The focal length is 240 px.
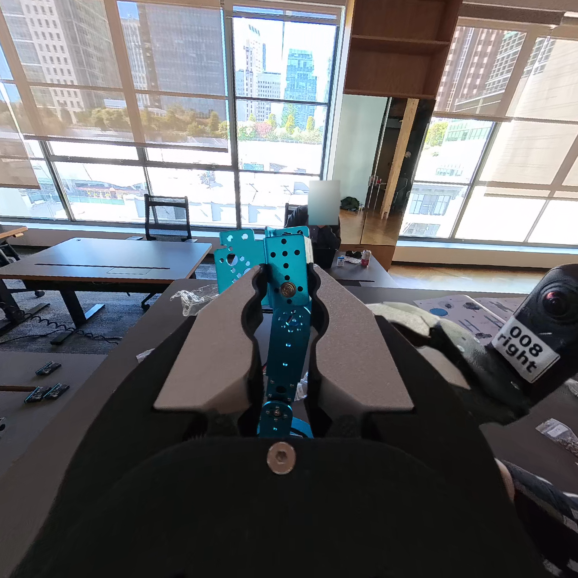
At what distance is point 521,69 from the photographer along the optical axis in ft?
9.11

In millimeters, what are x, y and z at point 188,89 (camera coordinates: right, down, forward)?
(-1189, -2366, 2881)

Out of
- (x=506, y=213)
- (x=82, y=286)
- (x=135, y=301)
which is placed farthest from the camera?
(x=506, y=213)

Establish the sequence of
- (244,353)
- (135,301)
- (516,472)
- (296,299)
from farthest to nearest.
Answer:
(135,301), (516,472), (296,299), (244,353)

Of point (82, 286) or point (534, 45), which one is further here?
point (534, 45)

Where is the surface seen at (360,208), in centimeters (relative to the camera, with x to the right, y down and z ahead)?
(88.6, -99.0, 299.2)

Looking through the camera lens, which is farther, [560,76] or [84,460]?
[560,76]

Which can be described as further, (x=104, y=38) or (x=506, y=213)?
(x=506, y=213)

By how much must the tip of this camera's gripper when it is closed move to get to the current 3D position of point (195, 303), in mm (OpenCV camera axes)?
(-253, 53, 508)

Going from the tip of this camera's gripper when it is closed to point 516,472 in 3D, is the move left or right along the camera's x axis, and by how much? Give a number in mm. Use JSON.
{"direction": "right", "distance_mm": 201}

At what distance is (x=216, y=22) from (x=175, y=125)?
1125 mm

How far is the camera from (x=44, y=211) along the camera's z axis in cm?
353.7

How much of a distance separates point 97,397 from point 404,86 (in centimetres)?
361.9

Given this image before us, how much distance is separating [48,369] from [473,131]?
4.60 metres

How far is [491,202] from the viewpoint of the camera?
11.782 feet

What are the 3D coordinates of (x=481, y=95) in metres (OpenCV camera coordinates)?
(2.293, -2.308, 2.889)

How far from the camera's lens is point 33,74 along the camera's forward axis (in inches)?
109.23

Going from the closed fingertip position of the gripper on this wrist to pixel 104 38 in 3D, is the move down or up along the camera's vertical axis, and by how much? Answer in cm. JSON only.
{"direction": "up", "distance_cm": 272.0}

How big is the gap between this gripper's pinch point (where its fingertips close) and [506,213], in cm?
497.4

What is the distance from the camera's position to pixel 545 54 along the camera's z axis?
2734 mm

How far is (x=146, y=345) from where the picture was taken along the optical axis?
1.714 ft

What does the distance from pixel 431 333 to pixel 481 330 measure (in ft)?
1.93

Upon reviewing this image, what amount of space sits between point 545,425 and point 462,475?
0.57 m

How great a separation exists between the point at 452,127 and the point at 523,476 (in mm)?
4122

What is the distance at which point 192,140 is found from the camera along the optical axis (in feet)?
10.28

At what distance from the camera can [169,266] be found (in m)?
1.75

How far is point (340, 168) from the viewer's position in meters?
2.77
